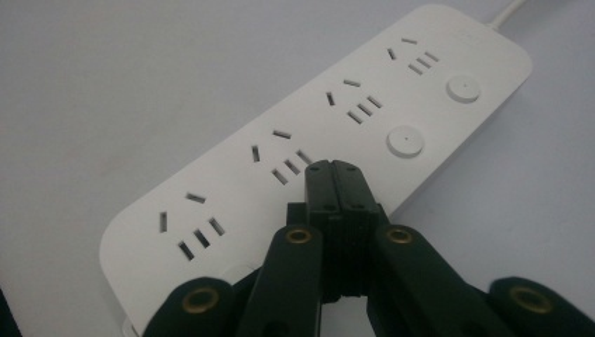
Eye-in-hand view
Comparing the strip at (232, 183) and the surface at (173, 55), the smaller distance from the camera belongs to the strip at (232, 183).
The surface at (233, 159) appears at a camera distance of 121 mm.
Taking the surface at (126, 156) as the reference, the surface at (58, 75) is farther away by 25 mm.
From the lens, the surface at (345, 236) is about 75 mm away.
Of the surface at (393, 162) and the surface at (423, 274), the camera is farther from the surface at (393, 162).
